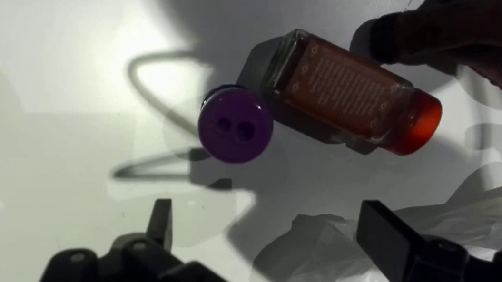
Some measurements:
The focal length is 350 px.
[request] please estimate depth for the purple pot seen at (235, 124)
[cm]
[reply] About 20.5 centimetres.
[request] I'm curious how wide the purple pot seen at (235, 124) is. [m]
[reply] About 0.045 metres.
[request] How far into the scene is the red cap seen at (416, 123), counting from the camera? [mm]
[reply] About 217 millimetres.
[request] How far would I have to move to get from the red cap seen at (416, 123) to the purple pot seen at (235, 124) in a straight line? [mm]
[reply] About 114 millimetres.
